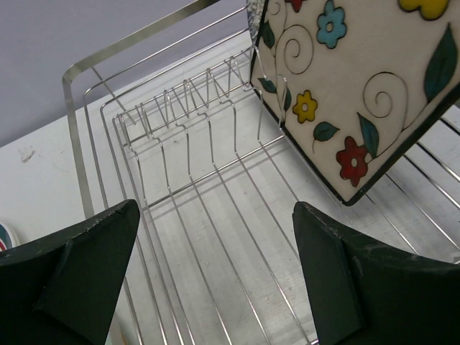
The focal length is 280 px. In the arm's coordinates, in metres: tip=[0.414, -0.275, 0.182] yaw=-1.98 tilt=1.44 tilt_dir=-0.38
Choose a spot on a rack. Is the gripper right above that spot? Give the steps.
Rack: pixel (216, 177)
Going straight down, the gripper lands at: (255, 275)
Offset right in the image ~ -0.042 m
Offset up in the image ~ 0.120 m
Image right, in the arm's axes = (cos(yaw), sin(yaw)) = (cos(-1.98), sin(-1.98)) = (-0.398, -0.917)
Image up, in the arm's axes = (-sin(yaw), cos(yaw)) = (0.917, -0.398)
Move = offset right * image right + offset up * image up = -0.042 * (-0.398, -0.917) + 0.120 * (0.917, -0.398) = (0.127, -0.009) m
Goal = tip + move = (0.414, -0.275) + (0.127, -0.009) = (0.541, -0.284) m
Distance to move = sqrt(0.127**2 + (-0.009)**2) = 0.127 m
Lined up (within 0.02 m)? 0.127 >= 0.02, so no
